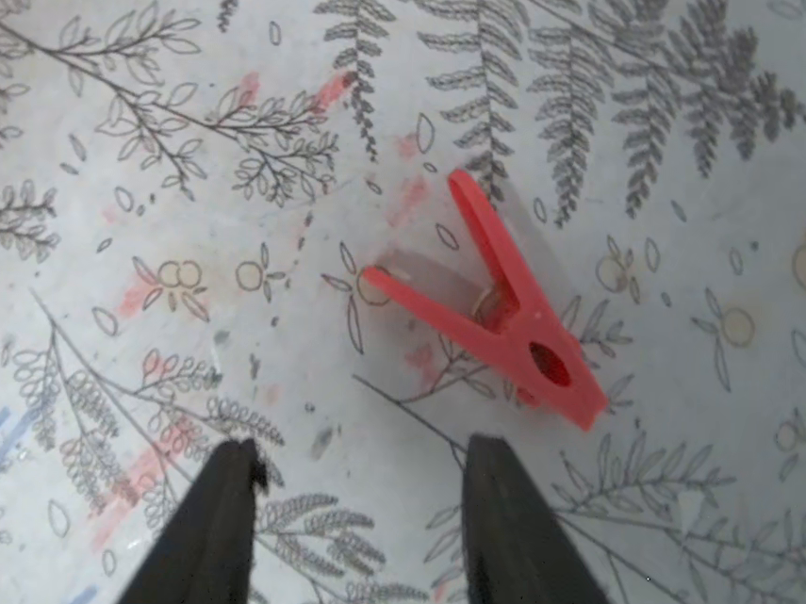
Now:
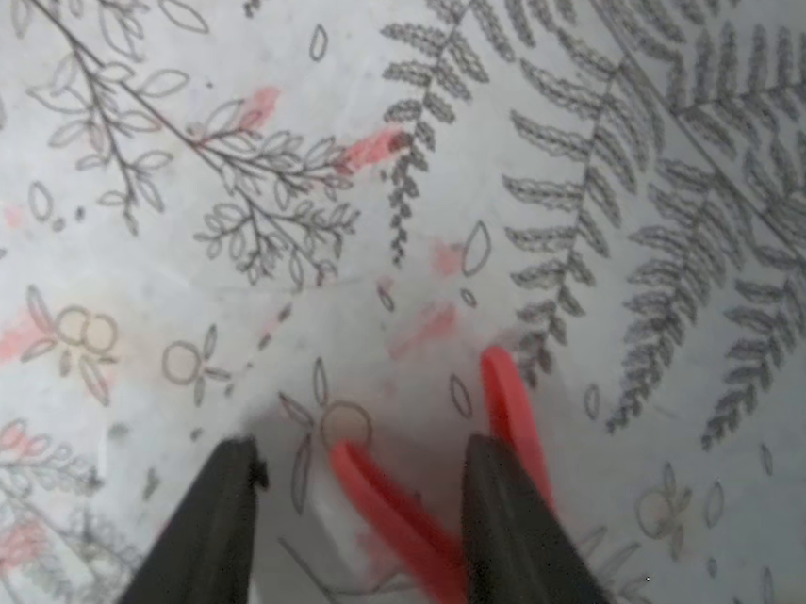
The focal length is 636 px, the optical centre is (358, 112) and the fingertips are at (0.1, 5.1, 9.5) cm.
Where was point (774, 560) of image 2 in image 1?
[710, 281]
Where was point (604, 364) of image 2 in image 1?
[539, 181]
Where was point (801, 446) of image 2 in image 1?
[700, 193]
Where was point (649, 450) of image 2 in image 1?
[592, 231]
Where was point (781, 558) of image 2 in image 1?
[715, 277]
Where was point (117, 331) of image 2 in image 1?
[200, 268]
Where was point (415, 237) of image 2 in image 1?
[380, 139]
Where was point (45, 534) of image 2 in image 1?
[193, 424]
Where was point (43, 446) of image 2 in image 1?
[174, 363]
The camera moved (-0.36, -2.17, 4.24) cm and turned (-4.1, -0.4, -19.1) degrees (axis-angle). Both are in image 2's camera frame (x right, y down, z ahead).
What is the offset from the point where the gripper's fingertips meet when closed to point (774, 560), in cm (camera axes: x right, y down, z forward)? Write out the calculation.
In image 1: (710, 281)
Lens distortion: small
Without the rotation = (710, 281) rotated by (4.1, 0.4, 19.1) degrees = (642, 338)
Disparity in y = 338 − 560 = -222 px
Pixels from centre = 338 − 112 = 226 px
Depth = (focal length × move down − pixels from centre × move ahead) ÷ disparity = (636 × (-2.17) − 226 × 4.24) ÷ (-222) = (-1380.12 − 958.24) ÷ (-222) = -2338.36 ÷ (-222) = 10.5 cm
Right of the camera ≈ 6.9 cm
Down from the camera ≈ 6.9 cm
Offset = (right, down, depth) − fingertips = (6.9, 6.9, 10.5) − (0.1, 5.1, 9.5) = (6.8, 1.8, 1.0) cm
Between the fingers? no
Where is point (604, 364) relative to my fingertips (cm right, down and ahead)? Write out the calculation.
In image 1: (539, 181)
Lens distortion: small
Without the rotation = (539, 181) rotated by (4.1, 0.4, 19.1) degrees = (517, 192)
Disparity in y = 192 − 364 = -172 px
Pixels from centre = 192 − 112 = 80 px
Depth = (focal length × move down − pixels from centre × move ahead) ÷ disparity = (636 × (-2.17) − 80 × 4.24) ÷ (-172) = (-1380.12 − 339.2) ÷ (-172) = -1719.32 ÷ (-172) = 10.0 cm
Right of the camera ≈ 3.9 cm
Down from the camera ≈ 3.7 cm
Offset = (right, down, depth) − fingertips = (3.9, 3.7, 10.0) − (0.1, 5.1, 9.5) = (3.8, -1.4, 0.5) cm
Between the fingers? maybe
